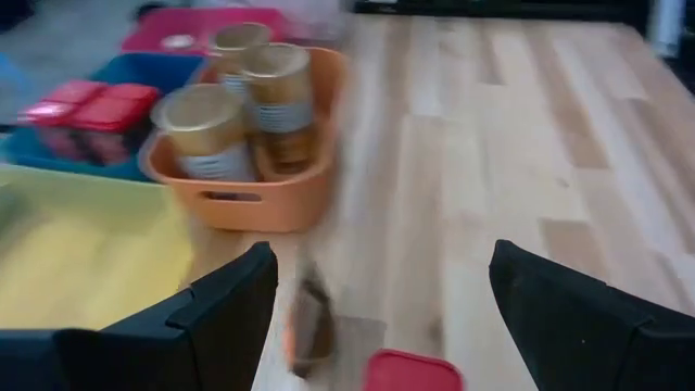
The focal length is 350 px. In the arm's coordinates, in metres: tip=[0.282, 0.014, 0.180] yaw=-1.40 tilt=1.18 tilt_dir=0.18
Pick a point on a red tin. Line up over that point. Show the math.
Red tin: pixel (413, 373)
Where the gripper would land: (376, 372)
Gap right in the picture ≈ 0.018 m
Gap up in the picture ≈ -0.001 m
Picture right, in the arm's axes = (cos(yaw), sin(yaw)) = (cos(-1.40), sin(-1.40)) = (0.170, -0.985)
Picture up, in the arm's axes = (-sin(yaw), cos(yaw)) = (0.985, 0.170)
Move = gap right · picture right + gap up · picture up = 0.018 · (0.170, -0.985) + (-0.001) · (0.985, 0.170) = (0.002, -0.018) m
Target = tip + move = (0.282, 0.014) + (0.002, -0.018) = (0.284, -0.004) m
Distance to move = √(0.002² + (-0.018)²) = 0.018 m
Lined up already (within 0.02 m)? 0.018 < 0.02, so yes
